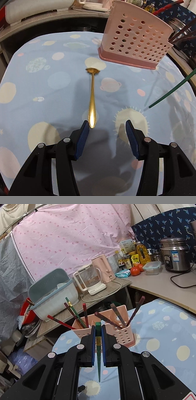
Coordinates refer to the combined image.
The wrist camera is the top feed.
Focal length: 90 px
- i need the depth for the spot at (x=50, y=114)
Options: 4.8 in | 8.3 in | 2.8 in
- 4.8 in
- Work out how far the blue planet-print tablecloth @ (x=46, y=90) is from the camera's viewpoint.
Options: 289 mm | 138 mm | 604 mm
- 138 mm
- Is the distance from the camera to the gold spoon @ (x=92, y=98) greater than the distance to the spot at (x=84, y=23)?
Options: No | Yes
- No
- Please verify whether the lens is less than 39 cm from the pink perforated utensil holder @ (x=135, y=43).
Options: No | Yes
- Yes
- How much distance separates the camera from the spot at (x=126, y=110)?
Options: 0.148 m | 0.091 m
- 0.148 m
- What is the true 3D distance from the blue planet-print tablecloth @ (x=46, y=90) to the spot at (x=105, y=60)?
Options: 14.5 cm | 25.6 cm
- 14.5 cm
